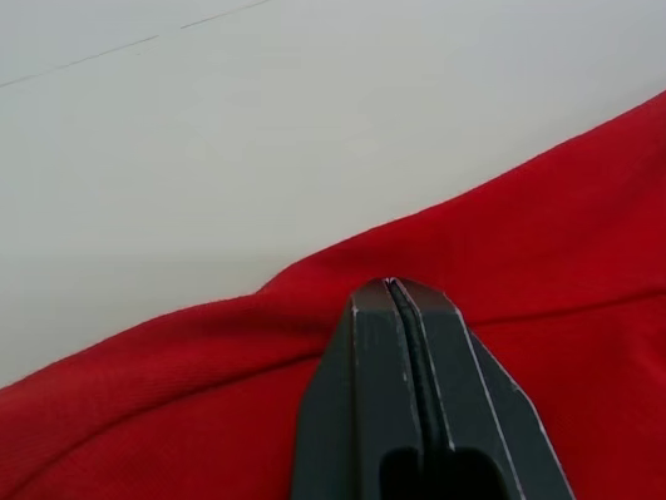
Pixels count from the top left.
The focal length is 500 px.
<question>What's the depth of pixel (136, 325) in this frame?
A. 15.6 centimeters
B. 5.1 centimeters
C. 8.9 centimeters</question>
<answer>C. 8.9 centimeters</answer>
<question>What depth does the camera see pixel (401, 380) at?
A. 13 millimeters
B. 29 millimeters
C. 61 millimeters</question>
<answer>C. 61 millimeters</answer>
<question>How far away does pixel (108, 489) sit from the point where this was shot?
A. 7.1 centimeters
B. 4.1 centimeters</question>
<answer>A. 7.1 centimeters</answer>
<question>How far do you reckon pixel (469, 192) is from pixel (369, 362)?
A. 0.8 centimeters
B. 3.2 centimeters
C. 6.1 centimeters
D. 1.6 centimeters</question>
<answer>C. 6.1 centimeters</answer>
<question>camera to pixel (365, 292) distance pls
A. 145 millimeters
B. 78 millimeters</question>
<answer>B. 78 millimeters</answer>
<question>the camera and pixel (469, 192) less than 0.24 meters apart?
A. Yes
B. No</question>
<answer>A. Yes</answer>
